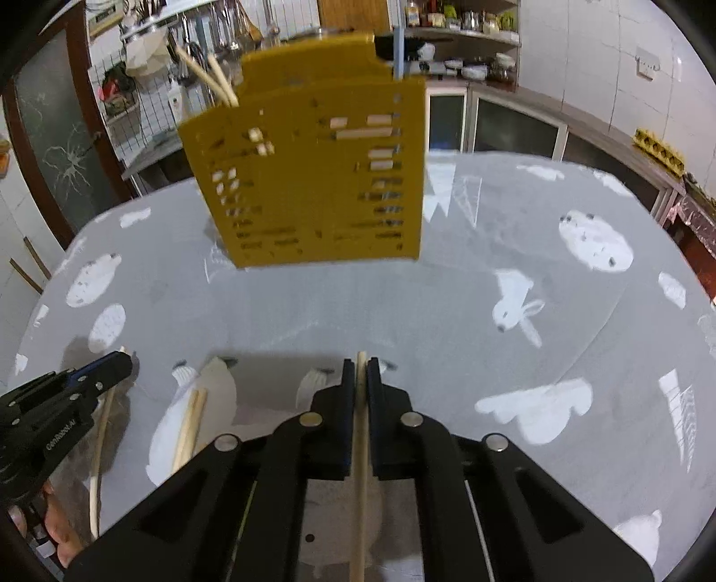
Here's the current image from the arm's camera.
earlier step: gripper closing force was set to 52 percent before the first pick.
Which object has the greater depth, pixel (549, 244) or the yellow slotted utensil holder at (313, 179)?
pixel (549, 244)
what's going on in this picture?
a black gripper is holding a pale wooden stick over a grey patterned tablecloth, with a mustard yellow slotted holder on the table and a kitchen in the background.
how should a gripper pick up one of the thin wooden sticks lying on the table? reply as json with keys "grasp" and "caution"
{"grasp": "close the jaws gently across the stick near its middle", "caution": "don't squeeze too hard, it's thin and could snap or roll away"}
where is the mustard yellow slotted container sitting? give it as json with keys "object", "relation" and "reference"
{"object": "mustard yellow slotted container", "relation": "on", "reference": "table with grey patterned cloth"}
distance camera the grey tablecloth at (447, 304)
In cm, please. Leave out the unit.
17.5
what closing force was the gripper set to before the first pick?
52 percent
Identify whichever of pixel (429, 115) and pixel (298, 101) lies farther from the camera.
pixel (429, 115)
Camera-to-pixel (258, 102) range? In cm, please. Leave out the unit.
11.8
